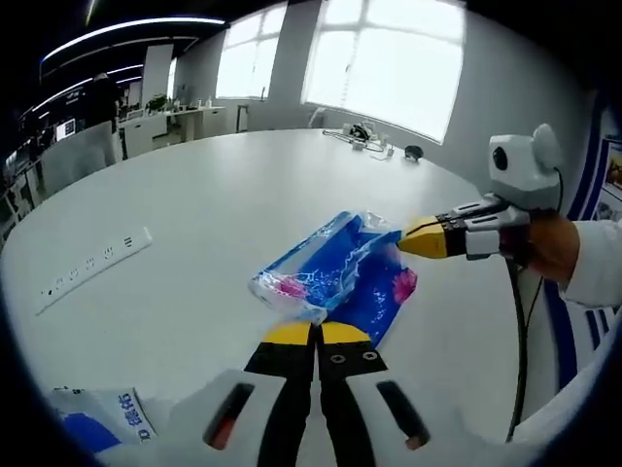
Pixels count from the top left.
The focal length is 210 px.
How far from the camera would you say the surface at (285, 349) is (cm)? It's 8.1 centimeters away.
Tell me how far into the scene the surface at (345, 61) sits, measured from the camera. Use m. Somewhere near 1.731 meters.
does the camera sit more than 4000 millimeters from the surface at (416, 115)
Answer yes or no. No.
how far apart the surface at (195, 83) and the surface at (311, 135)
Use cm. Roughly 489.7 centimeters in a straight line.
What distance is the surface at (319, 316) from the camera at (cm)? Its depth is about 11.6 centimeters.
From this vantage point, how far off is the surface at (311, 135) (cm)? Looks like 105.9 centimeters.
